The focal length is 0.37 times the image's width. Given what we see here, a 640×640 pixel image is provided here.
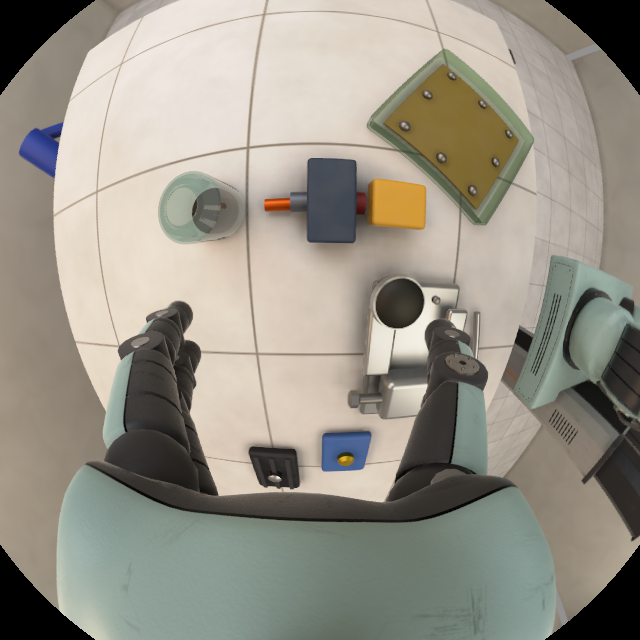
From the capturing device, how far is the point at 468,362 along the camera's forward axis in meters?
0.089

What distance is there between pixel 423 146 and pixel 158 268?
395 millimetres

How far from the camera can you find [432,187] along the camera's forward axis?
24.7 centimetres

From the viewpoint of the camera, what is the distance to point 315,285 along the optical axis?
11.58 inches

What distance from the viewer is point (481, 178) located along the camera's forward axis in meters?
0.232

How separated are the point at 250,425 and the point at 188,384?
31.3cm

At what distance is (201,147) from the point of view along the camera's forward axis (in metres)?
0.221

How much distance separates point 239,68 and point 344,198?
10.37 inches

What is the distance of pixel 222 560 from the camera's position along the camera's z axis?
15mm

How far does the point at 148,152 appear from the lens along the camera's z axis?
0.696ft

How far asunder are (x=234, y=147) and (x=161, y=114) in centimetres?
15.2

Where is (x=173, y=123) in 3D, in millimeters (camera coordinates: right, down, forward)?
(-204, -273, 200)

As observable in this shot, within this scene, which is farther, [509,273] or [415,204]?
[509,273]

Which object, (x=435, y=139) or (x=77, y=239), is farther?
(x=77, y=239)

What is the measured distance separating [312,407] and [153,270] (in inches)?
12.88

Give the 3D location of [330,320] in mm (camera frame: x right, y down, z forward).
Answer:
(14, 1, 312)

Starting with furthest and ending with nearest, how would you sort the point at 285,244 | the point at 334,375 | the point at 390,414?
the point at 334,375
the point at 390,414
the point at 285,244

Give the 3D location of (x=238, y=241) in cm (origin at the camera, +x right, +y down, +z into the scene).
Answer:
(-10.2, -9.8, 27.1)

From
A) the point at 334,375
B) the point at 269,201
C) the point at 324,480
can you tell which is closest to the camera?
the point at 269,201

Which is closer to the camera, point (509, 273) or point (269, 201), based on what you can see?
point (269, 201)

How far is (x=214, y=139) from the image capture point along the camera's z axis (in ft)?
0.715

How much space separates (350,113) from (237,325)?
32.1cm

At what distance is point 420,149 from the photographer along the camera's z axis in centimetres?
22.3
